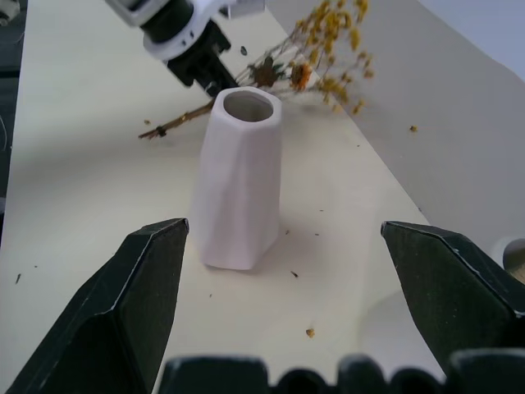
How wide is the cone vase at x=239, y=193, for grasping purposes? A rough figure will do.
Around 2 in
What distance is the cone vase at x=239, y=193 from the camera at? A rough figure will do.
Around 8 in
